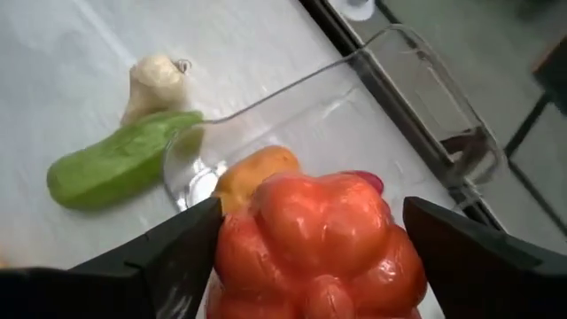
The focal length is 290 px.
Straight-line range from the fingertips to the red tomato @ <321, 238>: 3.0 cm.
